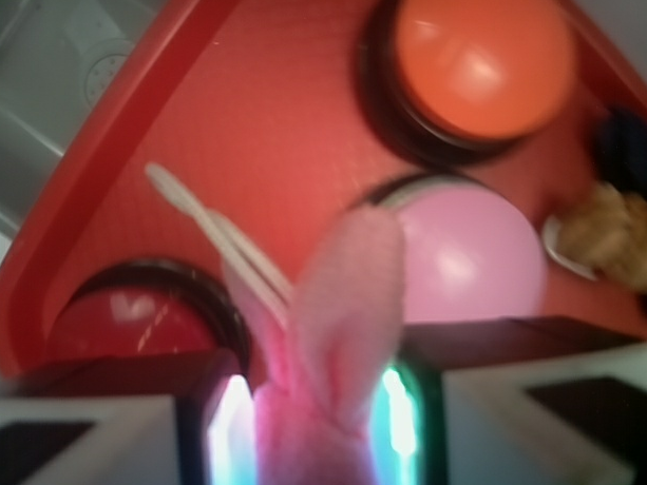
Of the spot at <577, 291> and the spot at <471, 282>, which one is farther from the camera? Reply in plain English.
The spot at <577, 291>, by depth.

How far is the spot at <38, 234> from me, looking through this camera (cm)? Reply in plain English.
It's 12.9 cm away.

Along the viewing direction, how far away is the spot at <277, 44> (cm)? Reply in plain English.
Depth: 14.4 cm.

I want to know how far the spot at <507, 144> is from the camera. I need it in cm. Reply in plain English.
That's 13.3 cm.

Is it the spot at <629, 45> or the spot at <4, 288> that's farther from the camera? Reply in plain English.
Looks like the spot at <629, 45>.

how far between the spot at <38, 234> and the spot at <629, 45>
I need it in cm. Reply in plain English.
Estimated: 28.6 cm.

